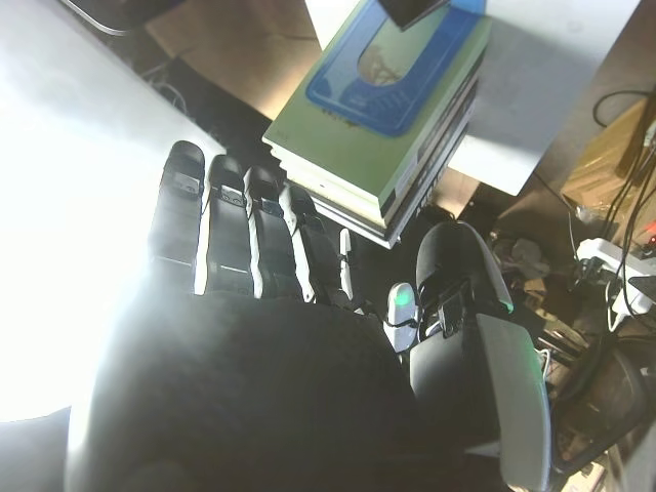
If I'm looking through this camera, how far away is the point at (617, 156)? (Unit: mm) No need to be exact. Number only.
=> 925
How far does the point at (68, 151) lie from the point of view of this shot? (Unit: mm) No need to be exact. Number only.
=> 767
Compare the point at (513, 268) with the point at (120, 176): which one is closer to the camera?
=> point at (120, 176)
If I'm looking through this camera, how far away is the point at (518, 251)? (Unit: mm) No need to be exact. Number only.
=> 2380
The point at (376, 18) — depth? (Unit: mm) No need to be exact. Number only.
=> 454
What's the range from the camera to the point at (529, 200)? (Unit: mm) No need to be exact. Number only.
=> 1899
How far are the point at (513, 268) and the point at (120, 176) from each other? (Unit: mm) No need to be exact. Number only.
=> 2501
